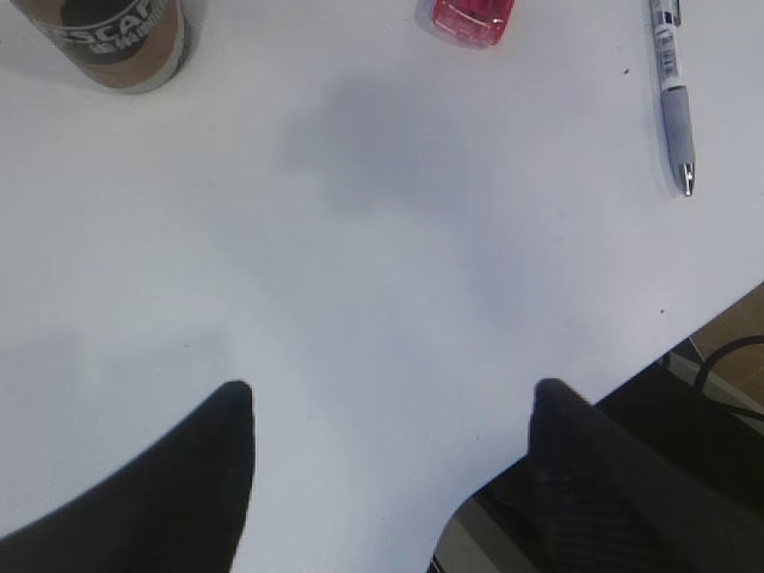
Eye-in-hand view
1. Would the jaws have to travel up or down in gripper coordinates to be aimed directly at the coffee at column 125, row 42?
Go up.
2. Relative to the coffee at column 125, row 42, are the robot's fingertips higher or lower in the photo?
In the photo, the robot's fingertips appear lower than the coffee at column 125, row 42.
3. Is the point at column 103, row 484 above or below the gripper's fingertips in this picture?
The point at column 103, row 484 appears below the gripper's fingertips in the picture.
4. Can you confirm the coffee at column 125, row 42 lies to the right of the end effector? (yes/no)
No
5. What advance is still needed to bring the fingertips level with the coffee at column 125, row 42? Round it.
15cm ahead.
